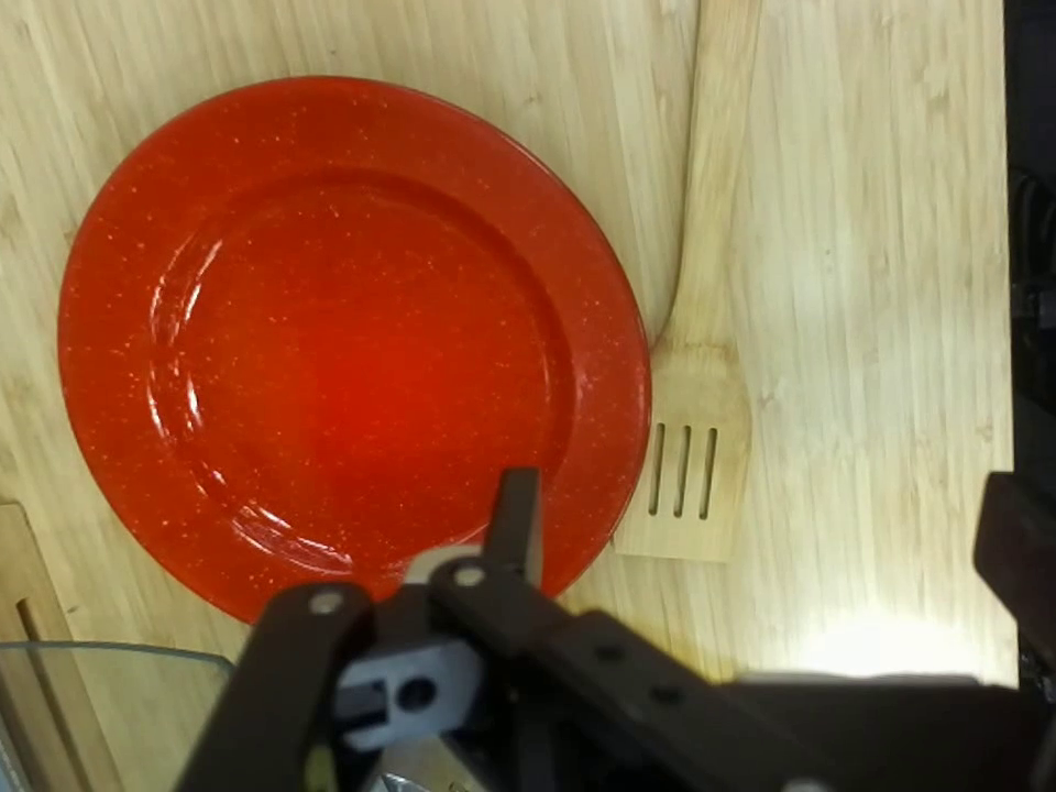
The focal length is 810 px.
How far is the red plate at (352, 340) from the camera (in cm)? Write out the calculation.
Actual size ≈ 25.8 cm
Opposite edges: (58, 370), (641, 317)
Size in pixels = √((641 − 58)² + (370 − 317)²) = 585 px
Distance = focal length × actual size / size in pixels = 810 × 25.8 / 585 = 35.7 cm
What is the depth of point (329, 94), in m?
0.312
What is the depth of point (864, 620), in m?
0.397
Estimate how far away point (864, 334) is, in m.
0.352
